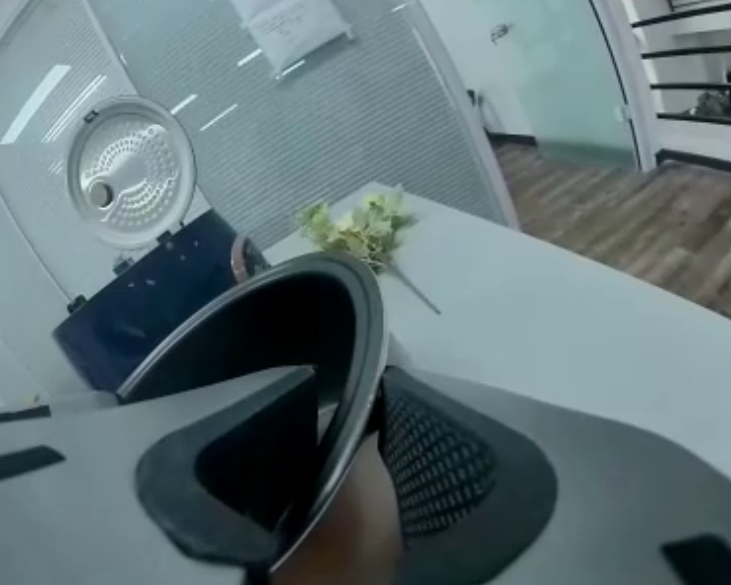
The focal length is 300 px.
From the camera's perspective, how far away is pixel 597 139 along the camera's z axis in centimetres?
141.8

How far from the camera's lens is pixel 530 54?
1397 millimetres

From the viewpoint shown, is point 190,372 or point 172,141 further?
point 172,141

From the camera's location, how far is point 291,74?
2.917ft

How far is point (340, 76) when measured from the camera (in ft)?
3.003

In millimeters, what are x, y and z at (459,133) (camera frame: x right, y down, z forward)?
(398, -635, 1085)

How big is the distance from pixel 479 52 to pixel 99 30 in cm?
255.2

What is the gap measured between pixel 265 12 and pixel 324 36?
0.808ft

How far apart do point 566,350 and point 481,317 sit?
0.288 feet

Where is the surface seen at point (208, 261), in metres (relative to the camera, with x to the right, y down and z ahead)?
(-0.172, -0.028, 0.304)

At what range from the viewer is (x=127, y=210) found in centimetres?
43.0

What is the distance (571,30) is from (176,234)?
6.380 ft

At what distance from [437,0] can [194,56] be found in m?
2.180

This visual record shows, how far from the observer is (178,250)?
28.4cm

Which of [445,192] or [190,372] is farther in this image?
[445,192]

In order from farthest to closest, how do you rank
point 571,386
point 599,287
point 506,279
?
point 506,279
point 599,287
point 571,386

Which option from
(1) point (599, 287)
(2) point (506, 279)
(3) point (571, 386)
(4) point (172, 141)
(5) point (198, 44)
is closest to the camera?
(3) point (571, 386)

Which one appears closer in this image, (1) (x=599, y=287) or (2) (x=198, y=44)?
(1) (x=599, y=287)

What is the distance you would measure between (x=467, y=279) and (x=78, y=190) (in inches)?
26.09

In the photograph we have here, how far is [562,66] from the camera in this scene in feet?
4.096

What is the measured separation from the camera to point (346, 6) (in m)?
0.777

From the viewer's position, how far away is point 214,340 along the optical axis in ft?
0.642

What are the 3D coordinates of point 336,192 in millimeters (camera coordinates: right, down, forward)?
(-114, -398, 1150)
